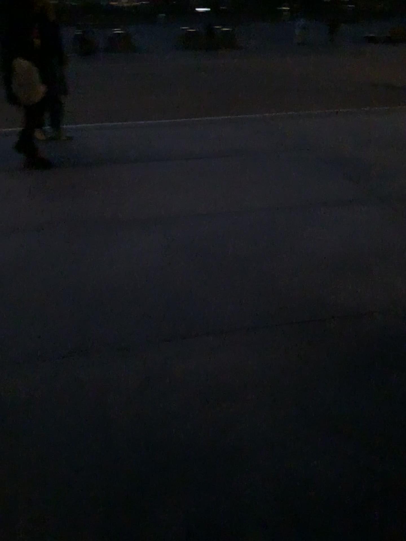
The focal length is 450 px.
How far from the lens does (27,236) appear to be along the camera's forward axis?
3090 mm

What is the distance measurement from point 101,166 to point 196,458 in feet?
11.1

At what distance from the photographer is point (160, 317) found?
2277 millimetres

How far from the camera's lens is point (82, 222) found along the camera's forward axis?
10.8ft

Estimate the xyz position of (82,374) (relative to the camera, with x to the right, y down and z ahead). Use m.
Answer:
(-0.51, 0.47, 1.93)

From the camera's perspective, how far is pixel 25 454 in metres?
1.59

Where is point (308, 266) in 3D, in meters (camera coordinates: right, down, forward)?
(0.64, 0.01, 2.70)

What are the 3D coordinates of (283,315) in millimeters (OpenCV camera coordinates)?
(414, 256, 2291)

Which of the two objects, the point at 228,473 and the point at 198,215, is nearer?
the point at 228,473

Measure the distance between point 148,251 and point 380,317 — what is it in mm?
1431

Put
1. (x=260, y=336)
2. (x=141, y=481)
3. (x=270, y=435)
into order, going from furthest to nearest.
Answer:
(x=260, y=336) > (x=270, y=435) > (x=141, y=481)

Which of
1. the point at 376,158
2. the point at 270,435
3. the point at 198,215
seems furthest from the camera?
the point at 376,158

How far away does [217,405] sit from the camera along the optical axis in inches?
69.8

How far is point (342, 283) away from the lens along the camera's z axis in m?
2.54

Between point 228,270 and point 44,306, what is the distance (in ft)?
3.44

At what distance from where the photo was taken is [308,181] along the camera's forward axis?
3959mm

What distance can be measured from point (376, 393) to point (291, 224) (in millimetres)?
1624

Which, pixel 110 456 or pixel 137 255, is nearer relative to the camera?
pixel 110 456

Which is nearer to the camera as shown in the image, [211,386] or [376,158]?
[211,386]

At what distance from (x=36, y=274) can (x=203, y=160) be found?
2.39 meters

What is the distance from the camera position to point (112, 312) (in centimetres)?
231

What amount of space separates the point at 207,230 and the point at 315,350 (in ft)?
4.43

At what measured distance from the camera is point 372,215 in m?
3.34
